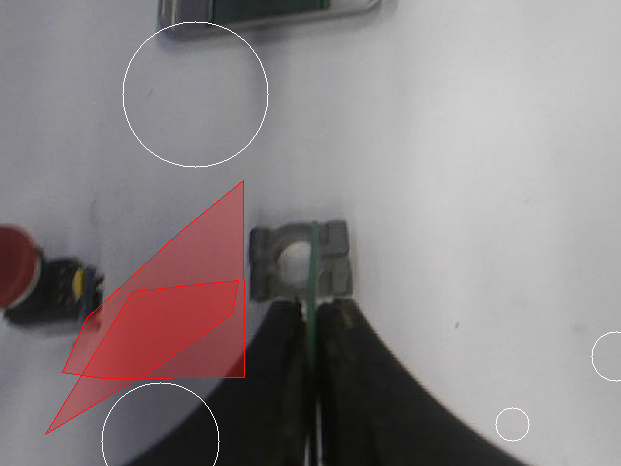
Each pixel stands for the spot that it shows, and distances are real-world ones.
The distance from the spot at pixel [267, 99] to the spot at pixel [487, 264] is sixteen centimetres.
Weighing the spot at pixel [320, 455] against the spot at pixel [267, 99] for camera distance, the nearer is the spot at pixel [320, 455].
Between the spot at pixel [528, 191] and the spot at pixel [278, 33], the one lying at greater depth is the spot at pixel [278, 33].
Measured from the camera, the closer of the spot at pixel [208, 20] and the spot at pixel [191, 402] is the spot at pixel [191, 402].
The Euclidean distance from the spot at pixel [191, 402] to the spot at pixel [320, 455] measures twenty-three centimetres.
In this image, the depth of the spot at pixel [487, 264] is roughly thirty-three centimetres.
